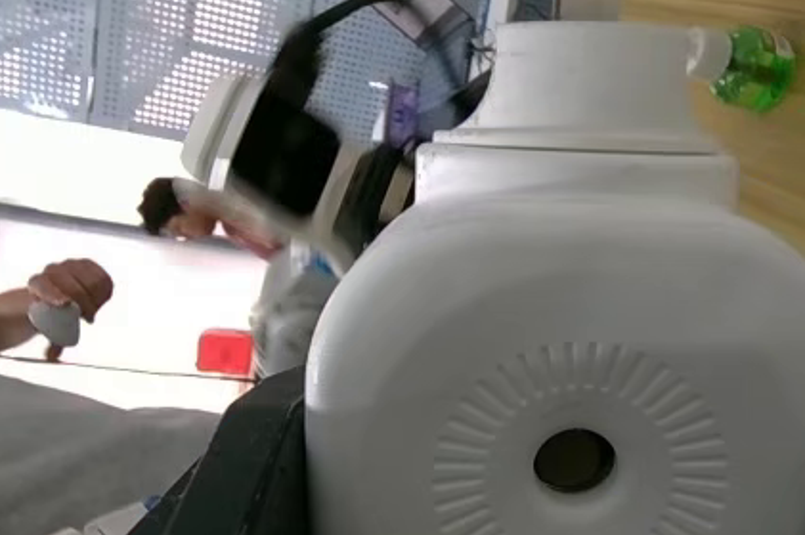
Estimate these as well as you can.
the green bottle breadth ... 4cm
